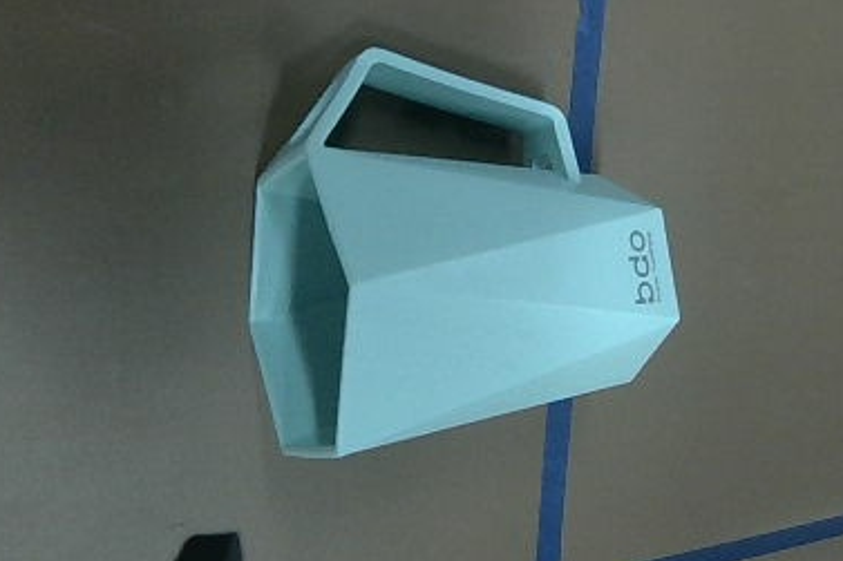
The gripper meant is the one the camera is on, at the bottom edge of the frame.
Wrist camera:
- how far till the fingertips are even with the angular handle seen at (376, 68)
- 110 millimetres
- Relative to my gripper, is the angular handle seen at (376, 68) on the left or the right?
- left
